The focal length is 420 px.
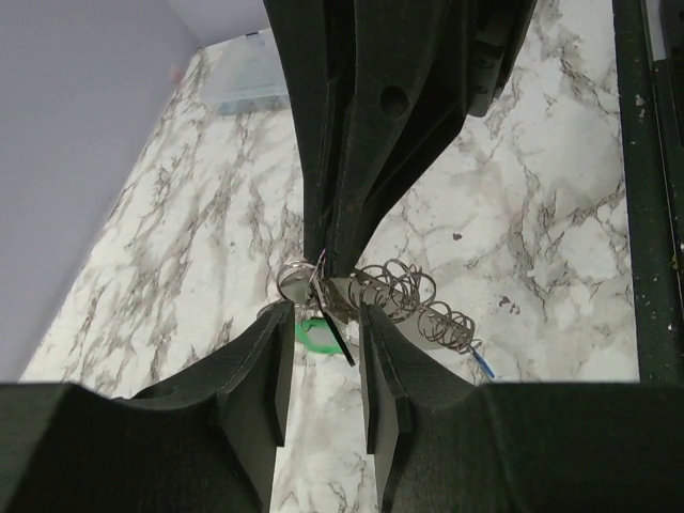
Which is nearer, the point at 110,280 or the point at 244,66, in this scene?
the point at 110,280

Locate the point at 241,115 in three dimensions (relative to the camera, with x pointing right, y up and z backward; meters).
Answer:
(-0.164, 0.228, -0.654)

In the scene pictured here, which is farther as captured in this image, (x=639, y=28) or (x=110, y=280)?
(x=110, y=280)

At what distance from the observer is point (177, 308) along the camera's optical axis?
507 mm

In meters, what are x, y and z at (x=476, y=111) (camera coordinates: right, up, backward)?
(0.049, 0.056, -0.157)

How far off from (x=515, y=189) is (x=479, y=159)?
0.180 ft

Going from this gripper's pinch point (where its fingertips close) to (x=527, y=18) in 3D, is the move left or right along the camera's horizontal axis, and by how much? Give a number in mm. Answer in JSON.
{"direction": "right", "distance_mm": 58}

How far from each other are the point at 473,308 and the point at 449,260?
53 mm

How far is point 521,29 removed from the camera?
4.70 inches

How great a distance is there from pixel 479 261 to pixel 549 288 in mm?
63

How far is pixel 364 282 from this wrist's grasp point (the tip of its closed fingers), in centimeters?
3.9

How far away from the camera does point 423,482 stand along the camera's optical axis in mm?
59

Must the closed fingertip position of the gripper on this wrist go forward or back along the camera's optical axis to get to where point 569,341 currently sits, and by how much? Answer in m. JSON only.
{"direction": "forward", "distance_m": 0.169}

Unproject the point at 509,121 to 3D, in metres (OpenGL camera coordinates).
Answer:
(0.173, 0.148, -0.439)

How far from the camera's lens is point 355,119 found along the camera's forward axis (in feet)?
0.384

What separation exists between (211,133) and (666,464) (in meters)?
0.714

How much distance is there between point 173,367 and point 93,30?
22.39 inches

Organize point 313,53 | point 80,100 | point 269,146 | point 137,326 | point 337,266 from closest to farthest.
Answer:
1. point 313,53
2. point 337,266
3. point 137,326
4. point 269,146
5. point 80,100

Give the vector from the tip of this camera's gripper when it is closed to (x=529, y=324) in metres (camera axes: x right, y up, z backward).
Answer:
(0.155, -0.032, -0.186)

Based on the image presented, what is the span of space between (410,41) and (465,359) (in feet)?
0.963

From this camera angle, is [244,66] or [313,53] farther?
[244,66]

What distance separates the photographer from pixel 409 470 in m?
0.063

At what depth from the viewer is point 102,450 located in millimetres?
42

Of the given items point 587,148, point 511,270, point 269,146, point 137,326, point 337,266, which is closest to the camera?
point 337,266

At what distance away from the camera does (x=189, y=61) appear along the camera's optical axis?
32.82 inches

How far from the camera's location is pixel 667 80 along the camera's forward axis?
388mm

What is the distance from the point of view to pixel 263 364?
0.339 ft
